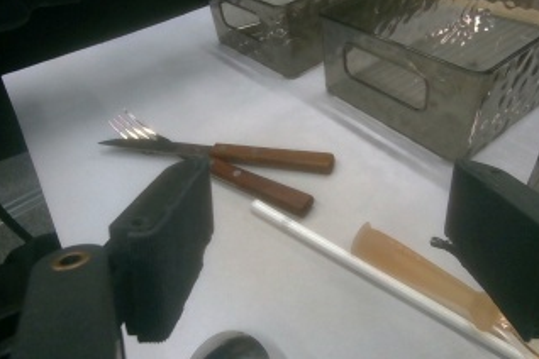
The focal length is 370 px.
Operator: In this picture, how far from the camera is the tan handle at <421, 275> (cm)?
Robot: Approximately 19.6 centimeters.
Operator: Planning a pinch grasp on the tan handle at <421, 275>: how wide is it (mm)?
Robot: Just about 17 millimeters.
